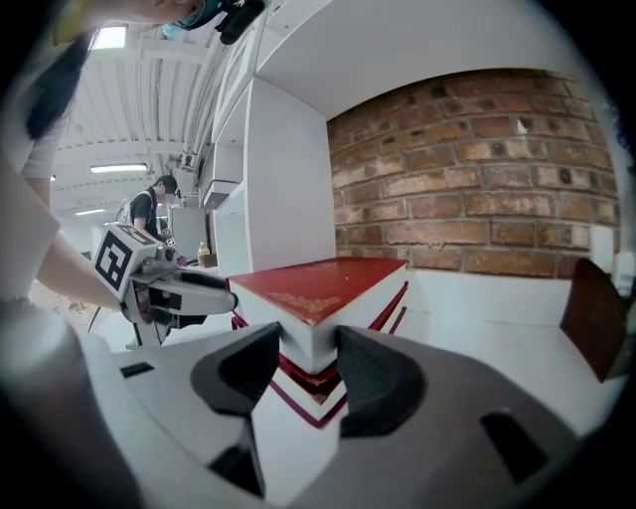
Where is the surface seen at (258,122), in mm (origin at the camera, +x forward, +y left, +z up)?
(208, 98, 234)

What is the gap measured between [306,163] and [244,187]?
153 millimetres

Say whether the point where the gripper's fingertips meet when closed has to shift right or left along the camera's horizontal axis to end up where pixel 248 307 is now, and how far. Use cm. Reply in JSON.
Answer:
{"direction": "left", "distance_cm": 5.3}

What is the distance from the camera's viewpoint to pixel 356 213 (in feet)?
1.37

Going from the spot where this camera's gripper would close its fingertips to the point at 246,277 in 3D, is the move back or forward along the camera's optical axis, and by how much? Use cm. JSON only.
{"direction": "forward", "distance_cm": 5.0}

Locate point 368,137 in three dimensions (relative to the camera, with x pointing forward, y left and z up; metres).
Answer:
(0.348, -0.154, 0.329)

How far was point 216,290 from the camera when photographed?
0.15 meters

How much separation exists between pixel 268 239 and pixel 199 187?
3959mm

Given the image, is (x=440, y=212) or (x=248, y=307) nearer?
(x=248, y=307)

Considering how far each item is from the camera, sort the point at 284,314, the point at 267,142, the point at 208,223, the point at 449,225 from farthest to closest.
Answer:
the point at 208,223 → the point at 449,225 → the point at 267,142 → the point at 284,314

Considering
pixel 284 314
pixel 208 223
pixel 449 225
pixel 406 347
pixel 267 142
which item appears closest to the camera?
pixel 406 347

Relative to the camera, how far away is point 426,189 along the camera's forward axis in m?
0.28

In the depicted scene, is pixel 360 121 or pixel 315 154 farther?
pixel 360 121

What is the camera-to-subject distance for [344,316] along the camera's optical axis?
10.2 centimetres

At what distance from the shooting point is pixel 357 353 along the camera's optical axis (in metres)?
0.07

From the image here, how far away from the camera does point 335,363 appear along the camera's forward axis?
9.7 cm

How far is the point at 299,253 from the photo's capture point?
29.1cm

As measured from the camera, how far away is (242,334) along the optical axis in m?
0.08

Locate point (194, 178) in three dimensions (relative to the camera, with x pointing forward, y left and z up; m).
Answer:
(2.687, 2.736, 1.732)

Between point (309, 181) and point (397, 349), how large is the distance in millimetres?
321

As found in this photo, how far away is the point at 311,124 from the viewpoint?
0.988ft

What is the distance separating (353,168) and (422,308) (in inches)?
15.93

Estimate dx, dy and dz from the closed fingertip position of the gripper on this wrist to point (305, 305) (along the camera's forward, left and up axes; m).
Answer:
(-0.004, -0.001, 0.016)

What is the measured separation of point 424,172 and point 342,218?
257mm

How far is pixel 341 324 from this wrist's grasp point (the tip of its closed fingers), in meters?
0.03

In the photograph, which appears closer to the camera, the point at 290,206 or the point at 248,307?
the point at 248,307

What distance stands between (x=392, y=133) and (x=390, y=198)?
0.580ft
